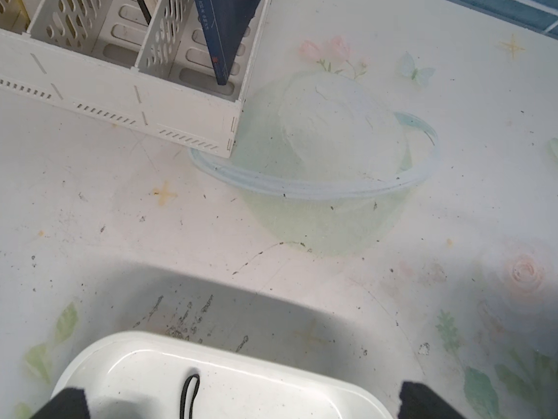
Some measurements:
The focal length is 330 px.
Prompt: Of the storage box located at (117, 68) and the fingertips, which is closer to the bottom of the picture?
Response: the fingertips

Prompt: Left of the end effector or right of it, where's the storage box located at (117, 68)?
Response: left

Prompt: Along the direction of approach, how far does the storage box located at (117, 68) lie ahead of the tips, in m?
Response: about 0.192 metres

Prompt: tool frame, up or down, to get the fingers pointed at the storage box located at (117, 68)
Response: up

